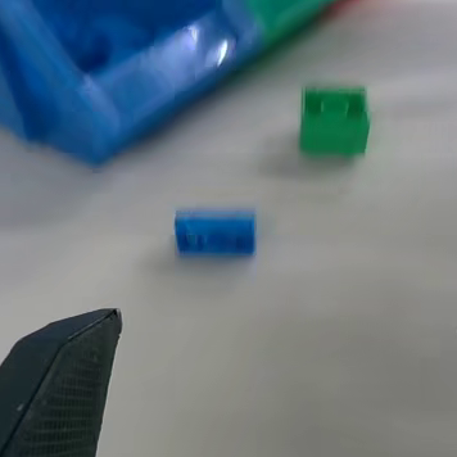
In the real world, how long is the blue block at pixel column 213, row 232?
The longest side of the blue block at pixel column 213, row 232 is approximately 32 millimeters.
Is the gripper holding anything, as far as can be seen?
No, nothing is seen in the gripper's grasp.
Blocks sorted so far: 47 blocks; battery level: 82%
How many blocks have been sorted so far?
47 blocks
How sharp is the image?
Soft and somewhat blurry
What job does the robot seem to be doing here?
Probably picking up or sorting small blocks
